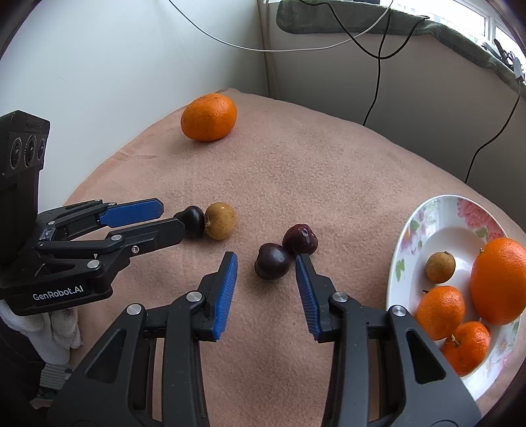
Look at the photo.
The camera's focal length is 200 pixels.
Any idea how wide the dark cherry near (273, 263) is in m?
~0.022 m
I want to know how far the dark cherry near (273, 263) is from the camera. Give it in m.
~0.125 m
